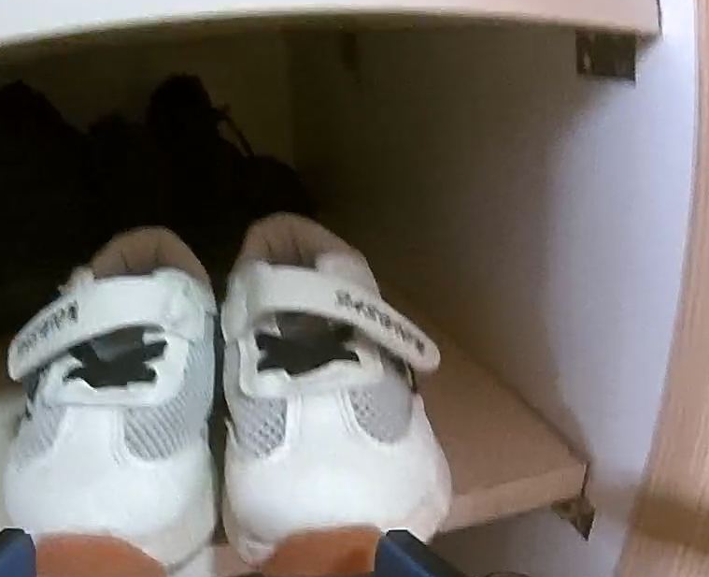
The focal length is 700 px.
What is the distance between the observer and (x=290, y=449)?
177 millimetres

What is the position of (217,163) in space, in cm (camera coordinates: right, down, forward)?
(-8.3, -7.9, 42.4)

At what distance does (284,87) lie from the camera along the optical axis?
0.51 meters

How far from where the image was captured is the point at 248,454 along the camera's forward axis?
0.18 m

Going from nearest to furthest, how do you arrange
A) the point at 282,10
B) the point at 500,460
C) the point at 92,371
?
the point at 282,10
the point at 92,371
the point at 500,460

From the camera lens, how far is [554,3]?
15.1cm

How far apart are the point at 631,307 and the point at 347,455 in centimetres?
10.4

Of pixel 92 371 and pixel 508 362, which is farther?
pixel 508 362

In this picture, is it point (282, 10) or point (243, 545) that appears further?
point (243, 545)

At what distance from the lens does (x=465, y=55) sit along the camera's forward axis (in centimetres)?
28.1

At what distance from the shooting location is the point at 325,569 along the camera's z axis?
164mm

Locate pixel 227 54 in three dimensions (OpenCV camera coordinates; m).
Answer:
(-0.086, -0.174, 0.486)

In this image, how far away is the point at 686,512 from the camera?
188mm

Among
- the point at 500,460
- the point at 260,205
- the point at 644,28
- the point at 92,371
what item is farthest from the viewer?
the point at 260,205

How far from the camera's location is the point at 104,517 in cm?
16.3

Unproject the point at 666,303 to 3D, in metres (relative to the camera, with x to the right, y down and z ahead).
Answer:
(0.094, 0.001, 0.193)

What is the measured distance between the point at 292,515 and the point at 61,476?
0.06 metres

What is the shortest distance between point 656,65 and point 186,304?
0.536 ft

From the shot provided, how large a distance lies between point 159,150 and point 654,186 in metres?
0.30

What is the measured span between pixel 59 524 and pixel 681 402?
0.594 ft

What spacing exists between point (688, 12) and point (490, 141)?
121mm

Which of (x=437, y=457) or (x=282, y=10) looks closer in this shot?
(x=282, y=10)

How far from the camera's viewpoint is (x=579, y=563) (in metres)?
0.24
